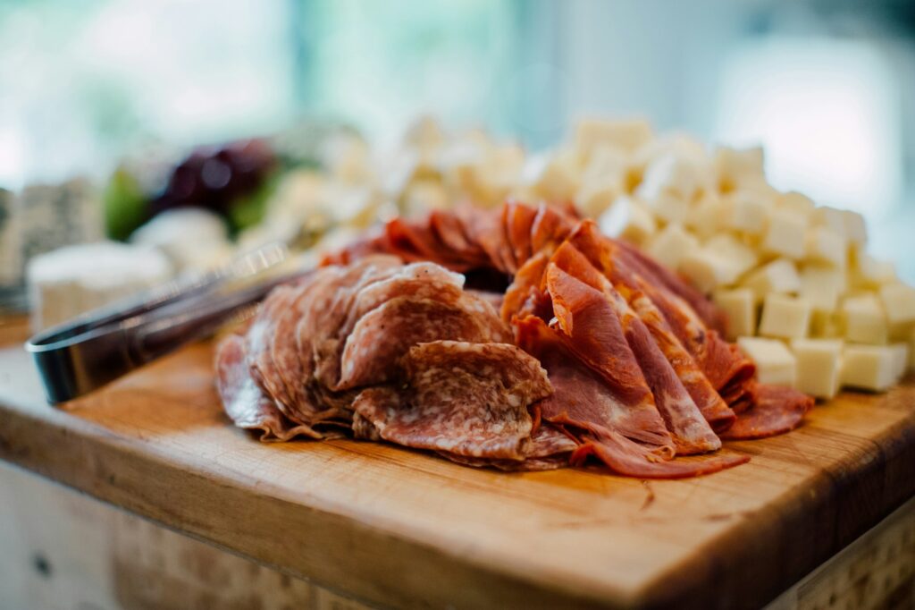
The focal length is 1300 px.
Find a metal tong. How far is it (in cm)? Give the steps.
Position in the image: (151, 323)
Opposite edges: (41, 373), (289, 260)
Size in pixels = √((289 − 41)² + (373 − 260)²) = 273 px
Physical size ≈ 13.0 cm
Depth = focal length × physical size ÷ size in pixels = 1300 × 13.0 ÷ 273 = 61.9 cm
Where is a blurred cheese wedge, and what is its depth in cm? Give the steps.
Position in the image: (88, 278)
Opposite edges: (29, 295), (165, 258)
Size in pixels = √((165 − 29)² + (295 − 258)²) = 141 px
Physical size ≈ 7.9 cm
Depth = focal length × physical size ÷ size in pixels = 1300 × 7.9 ÷ 141 = 72.8 cm
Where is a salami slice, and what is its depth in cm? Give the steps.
Position in the image: (460, 399)
Opposite edges: (356, 409), (549, 390)
Size in pixels = √((549 − 356)² + (409 − 390)²) = 194 px
Physical size ≈ 8.1 cm
Depth = focal length × physical size ÷ size in pixels = 1300 × 8.1 ÷ 194 = 54.3 cm
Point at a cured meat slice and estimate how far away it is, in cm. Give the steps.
Position in the image: (607, 416)
Opposite edges: (516, 322), (684, 477)
Size in pixels = √((684 − 516)² + (477 − 322)²) = 229 px
Physical size ≈ 9.4 cm
Depth = focal length × physical size ÷ size in pixels = 1300 × 9.4 ÷ 229 = 53.4 cm
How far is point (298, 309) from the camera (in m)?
0.586
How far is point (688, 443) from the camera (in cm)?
53.2
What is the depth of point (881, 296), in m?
0.625
